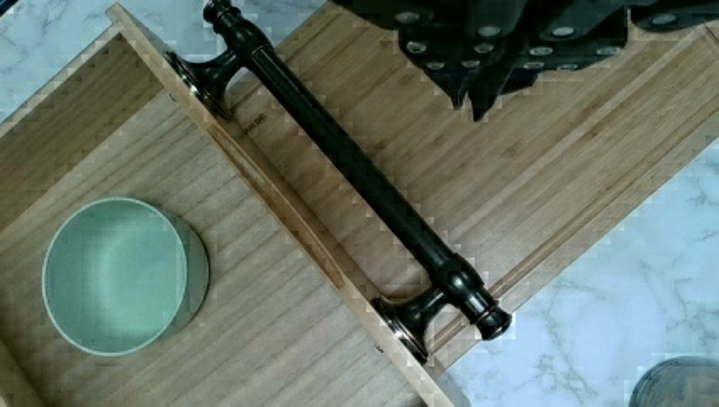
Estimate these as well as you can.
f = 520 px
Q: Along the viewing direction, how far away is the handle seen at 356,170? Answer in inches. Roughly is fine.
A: 14
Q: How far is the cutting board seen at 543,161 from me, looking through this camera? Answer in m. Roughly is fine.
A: 0.42
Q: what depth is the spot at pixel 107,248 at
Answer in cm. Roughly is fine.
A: 42
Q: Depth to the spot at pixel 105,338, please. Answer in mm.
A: 394
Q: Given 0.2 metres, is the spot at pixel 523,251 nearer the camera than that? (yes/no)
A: no
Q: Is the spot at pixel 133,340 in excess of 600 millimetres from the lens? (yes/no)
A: no
